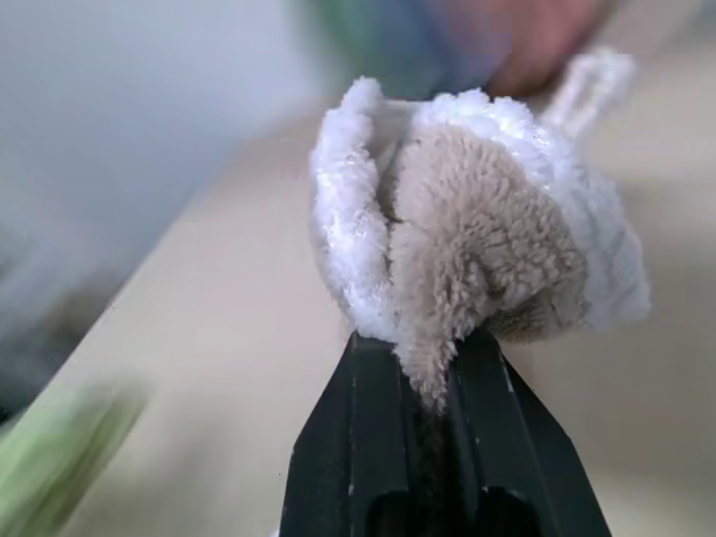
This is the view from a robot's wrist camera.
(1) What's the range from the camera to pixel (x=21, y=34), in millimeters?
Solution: 894
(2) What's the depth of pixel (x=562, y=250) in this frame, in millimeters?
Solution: 77
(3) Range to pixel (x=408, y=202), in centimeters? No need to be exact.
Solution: 8
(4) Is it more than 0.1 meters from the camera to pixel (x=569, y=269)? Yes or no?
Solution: no
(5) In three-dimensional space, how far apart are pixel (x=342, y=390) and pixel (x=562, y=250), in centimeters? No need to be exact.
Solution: 4
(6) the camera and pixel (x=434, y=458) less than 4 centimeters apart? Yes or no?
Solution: no
